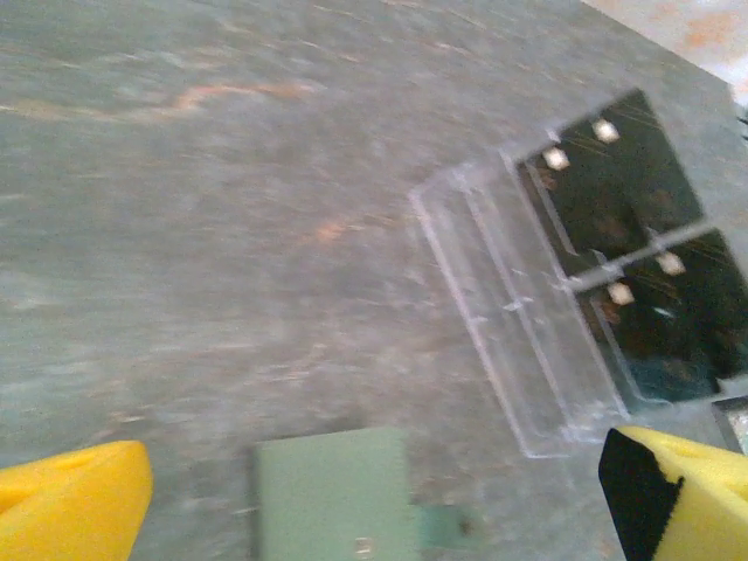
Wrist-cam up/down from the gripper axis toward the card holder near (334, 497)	down
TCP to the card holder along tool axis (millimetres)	101
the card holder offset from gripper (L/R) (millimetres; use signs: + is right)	-21
